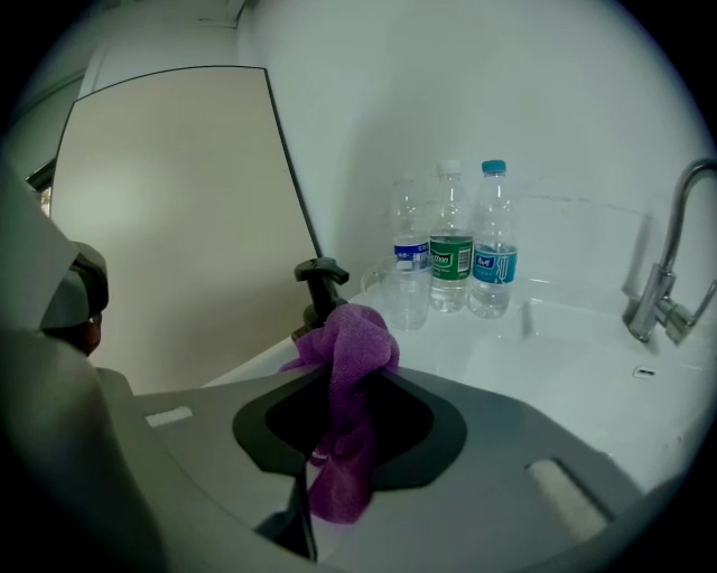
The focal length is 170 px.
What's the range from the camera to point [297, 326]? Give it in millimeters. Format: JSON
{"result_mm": 582}
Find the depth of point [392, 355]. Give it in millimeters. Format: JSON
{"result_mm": 100}
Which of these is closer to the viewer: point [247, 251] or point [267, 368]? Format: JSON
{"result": "point [267, 368]"}
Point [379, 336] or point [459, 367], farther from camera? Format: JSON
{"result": "point [459, 367]"}
